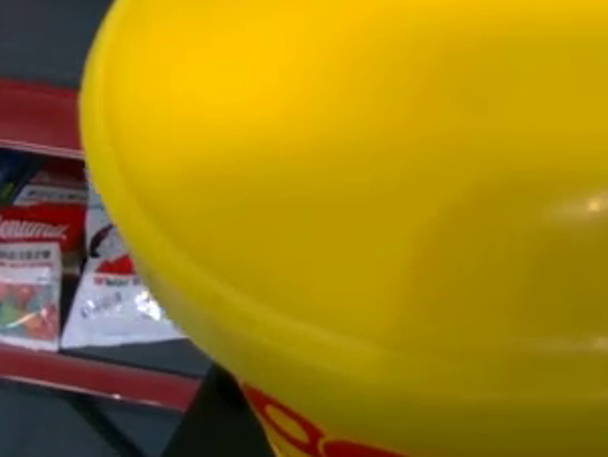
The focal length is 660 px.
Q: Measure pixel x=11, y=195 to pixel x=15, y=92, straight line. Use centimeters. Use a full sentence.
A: Pixel x=11, y=195 and pixel x=15, y=92 are 52.8 centimeters apart.
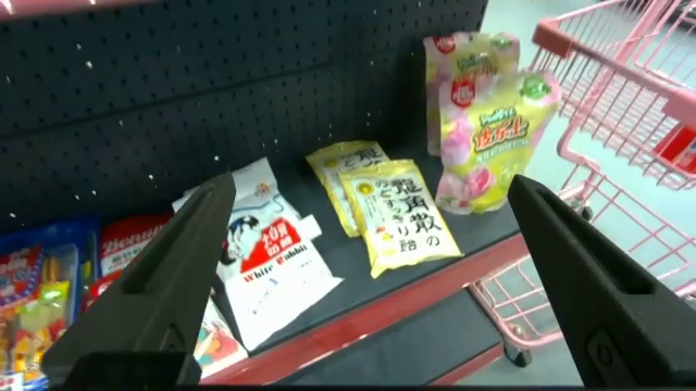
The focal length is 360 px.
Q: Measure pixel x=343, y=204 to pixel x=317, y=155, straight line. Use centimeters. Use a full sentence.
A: Pixel x=343, y=204 and pixel x=317, y=155 are 12.4 centimeters apart.
